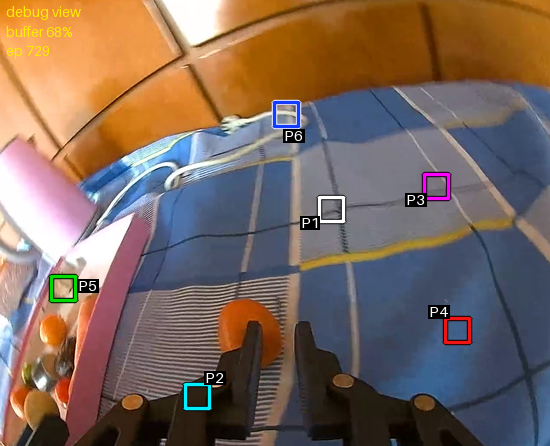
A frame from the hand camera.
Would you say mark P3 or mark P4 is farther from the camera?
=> Farther: mark P3
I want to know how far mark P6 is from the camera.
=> Depth: 0.358 meters.
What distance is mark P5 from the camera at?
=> Somewhere near 0.275 meters.
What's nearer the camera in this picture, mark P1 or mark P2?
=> Mark P2 sits closer.
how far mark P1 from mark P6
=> Looks like 0.205 meters.
